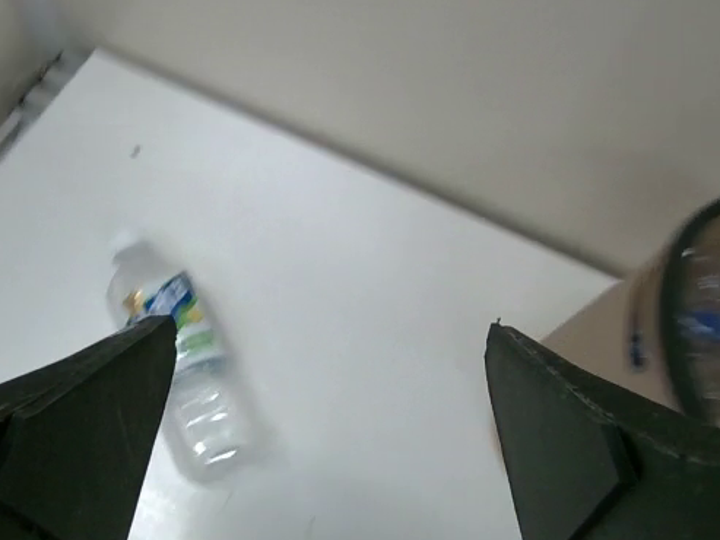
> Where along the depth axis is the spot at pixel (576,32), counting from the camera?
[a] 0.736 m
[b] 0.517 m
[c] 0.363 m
c
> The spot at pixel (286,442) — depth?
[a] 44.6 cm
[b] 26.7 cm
a
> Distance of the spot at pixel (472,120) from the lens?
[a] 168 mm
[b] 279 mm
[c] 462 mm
c
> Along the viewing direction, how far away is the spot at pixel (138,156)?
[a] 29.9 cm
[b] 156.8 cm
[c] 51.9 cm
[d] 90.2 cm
c
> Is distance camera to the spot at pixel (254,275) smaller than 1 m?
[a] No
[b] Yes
b
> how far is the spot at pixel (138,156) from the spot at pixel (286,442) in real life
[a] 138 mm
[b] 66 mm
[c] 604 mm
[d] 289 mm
d
